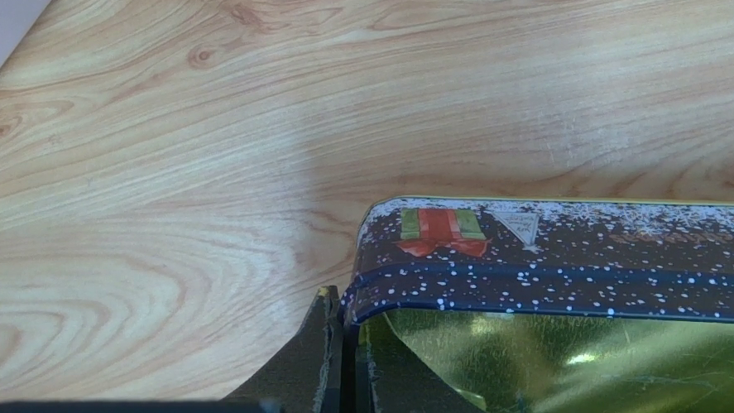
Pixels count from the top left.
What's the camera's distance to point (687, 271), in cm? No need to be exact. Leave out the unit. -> 10
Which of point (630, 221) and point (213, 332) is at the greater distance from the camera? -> point (213, 332)
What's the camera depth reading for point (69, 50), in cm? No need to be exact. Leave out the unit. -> 17
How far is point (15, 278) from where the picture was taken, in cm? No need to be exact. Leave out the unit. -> 19
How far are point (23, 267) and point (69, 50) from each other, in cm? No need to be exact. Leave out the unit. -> 8
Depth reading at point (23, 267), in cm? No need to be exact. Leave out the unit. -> 19
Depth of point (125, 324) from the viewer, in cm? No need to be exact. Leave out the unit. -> 19
